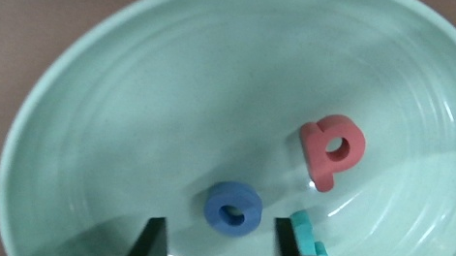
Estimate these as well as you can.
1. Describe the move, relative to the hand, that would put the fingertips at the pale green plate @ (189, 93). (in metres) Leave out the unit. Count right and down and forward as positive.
[-0.010, -0.064, -0.014]
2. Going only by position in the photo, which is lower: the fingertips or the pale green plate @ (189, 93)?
the fingertips
